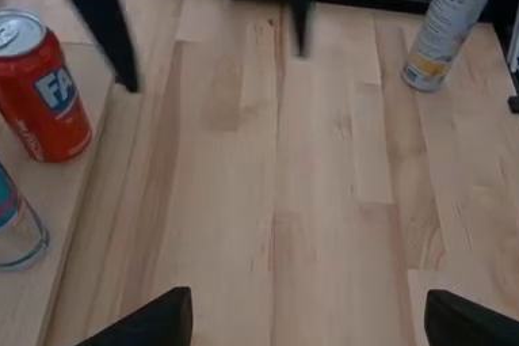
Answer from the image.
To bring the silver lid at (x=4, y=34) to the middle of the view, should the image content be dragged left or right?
Right
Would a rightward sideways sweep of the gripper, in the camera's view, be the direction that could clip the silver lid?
No
